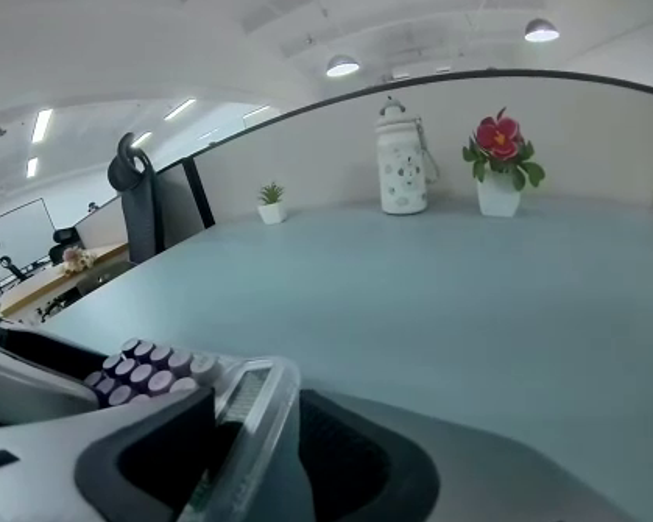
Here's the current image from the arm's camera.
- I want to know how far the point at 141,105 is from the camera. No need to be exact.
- 3038 mm
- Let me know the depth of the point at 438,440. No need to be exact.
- 105 mm
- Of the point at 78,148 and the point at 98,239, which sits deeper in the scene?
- the point at 78,148
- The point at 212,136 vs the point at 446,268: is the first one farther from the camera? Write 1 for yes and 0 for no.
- 1
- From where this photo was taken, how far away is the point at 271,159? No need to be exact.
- 585 mm
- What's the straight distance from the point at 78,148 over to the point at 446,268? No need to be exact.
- 5481 mm
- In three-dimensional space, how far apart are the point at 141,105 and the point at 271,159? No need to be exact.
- 4818 mm
